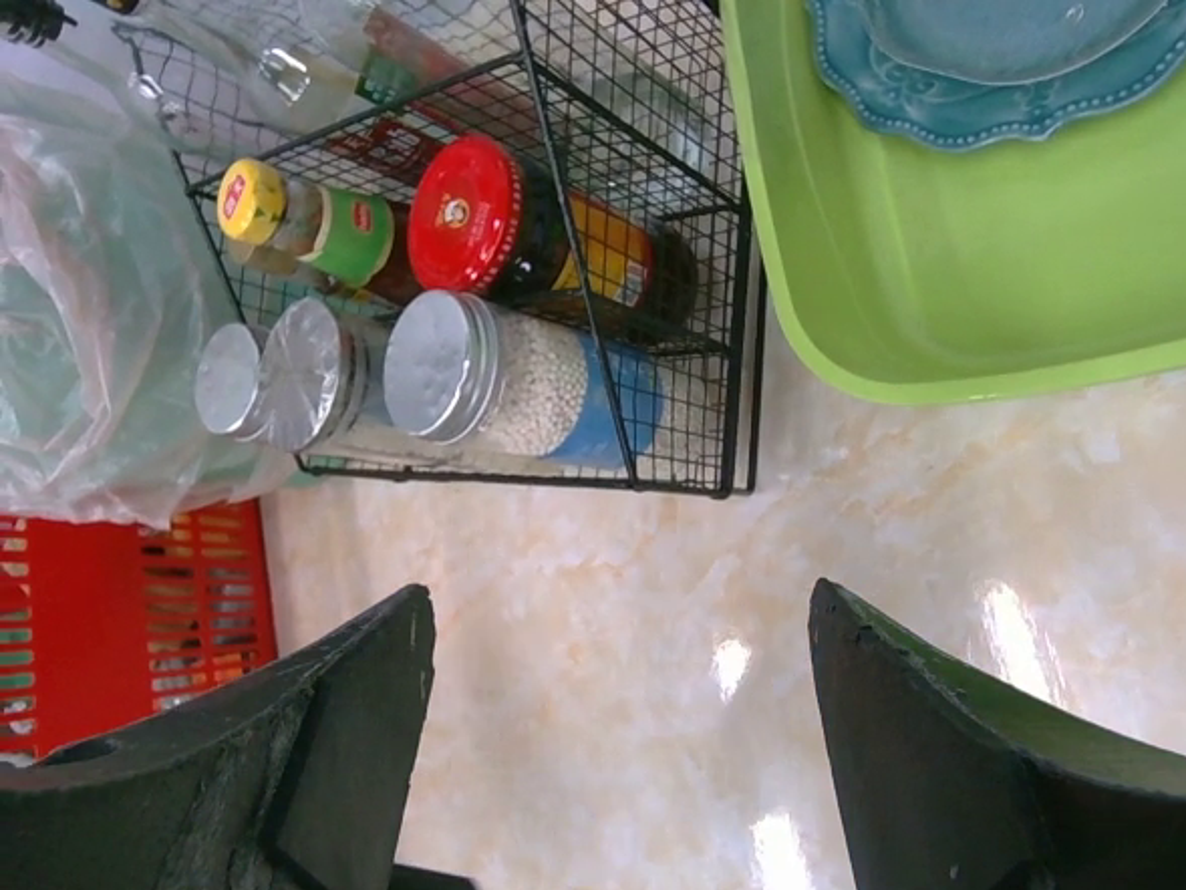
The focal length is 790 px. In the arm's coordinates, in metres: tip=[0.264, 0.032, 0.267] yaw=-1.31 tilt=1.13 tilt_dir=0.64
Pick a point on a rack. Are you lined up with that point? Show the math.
Rack: pixel (641, 101)
Where the gripper would land if lowered vertically: (977, 593)
Gap right in the picture ≈ -0.123 m
Gap up in the picture ≈ 0.235 m
Picture right, in the arm's axes = (cos(yaw), sin(yaw)) = (cos(-1.31), sin(-1.31)) = (0.258, -0.966)
Picture up, in the arm's axes = (-sin(yaw), cos(yaw)) = (0.966, 0.258)
Move = gap right × picture right + gap up × picture up = -0.123 × (0.258, -0.966) + 0.235 × (0.966, 0.258) = (0.195, 0.179) m
New position = tip + move = (0.264, 0.032) + (0.195, 0.179) = (0.459, 0.211) m
Length of the move = √(0.195² + 0.179²) = 0.265 m
Lined up (within 0.02 m)? 0.265 ≥ 0.02, so no
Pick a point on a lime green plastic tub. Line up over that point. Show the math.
Lime green plastic tub: pixel (1112, 250)
Where the gripper would land if lowered vertically: (977, 593)
Gap right in the picture ≈ 0.063 m
Gap up in the picture ≈ 0.142 m
Picture right, in the arm's axes = (cos(yaw), sin(yaw)) = (cos(-1.31), sin(-1.31)) = (0.258, -0.966)
Picture up, in the arm's axes = (-sin(yaw), cos(yaw)) = (0.966, 0.258)
Move = gap right × picture right + gap up × picture up = 0.063 × (0.258, -0.966) + 0.142 × (0.966, 0.258) = (0.153, -0.024) m
New position = tip + move = (0.264, 0.032) + (0.153, -0.024) = (0.417, 0.008) m
Length of the move = √(0.153² + (-0.024)²) = 0.155 m
Lined up already (within 0.02 m)? 0.155 ≥ 0.02, so no
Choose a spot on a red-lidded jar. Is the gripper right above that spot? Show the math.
Red-lidded jar: pixel (486, 230)
Where the gripper would land if lowered vertically: (977, 593)
Gap right in the picture ≈ -0.132 m
Gap up in the picture ≈ 0.139 m
Picture right, in the arm's axes = (cos(yaw), sin(yaw)) = (cos(-1.31), sin(-1.31)) = (0.258, -0.966)
Picture up, in the arm's axes = (-sin(yaw), cos(yaw)) = (0.966, 0.258)
Move = gap right × picture right + gap up × picture up = -0.132 × (0.258, -0.966) + 0.139 × (0.966, 0.258) = (0.100, 0.163) m
New position = tip + move = (0.264, 0.032) + (0.100, 0.163) = (0.364, 0.195) m
Length of the move = √(0.100² + 0.163²) = 0.191 m
Lined up (within 0.02 m)? 0.191 ≥ 0.02, so no
